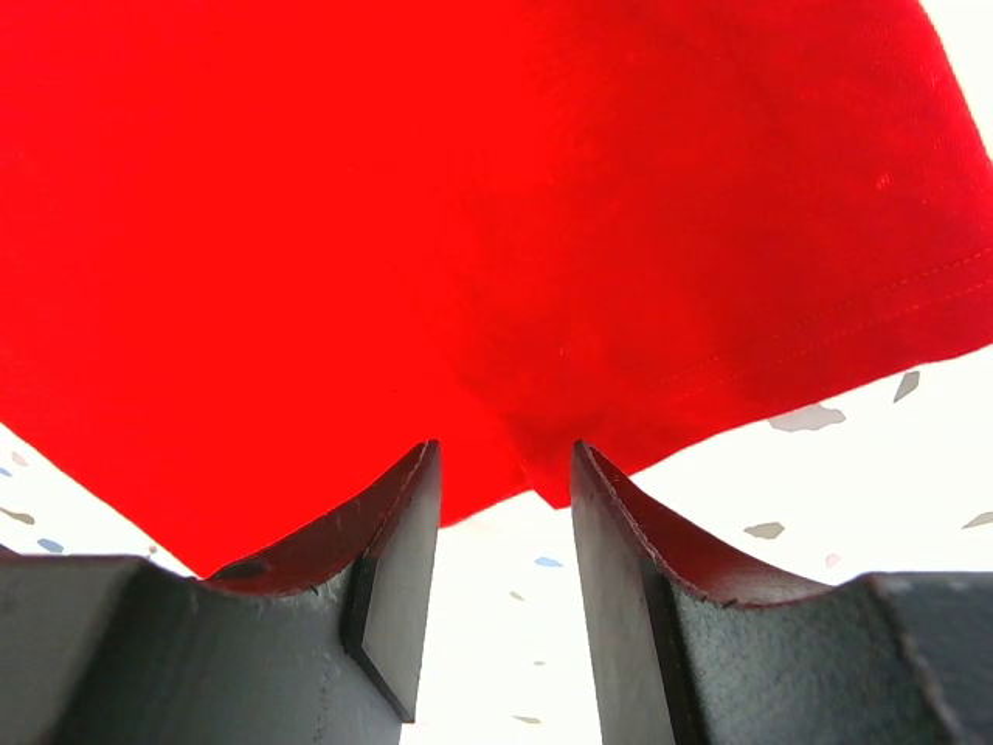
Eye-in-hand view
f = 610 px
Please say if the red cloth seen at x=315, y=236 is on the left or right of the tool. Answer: left
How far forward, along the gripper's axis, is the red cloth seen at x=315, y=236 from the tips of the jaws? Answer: 5.6 centimeters
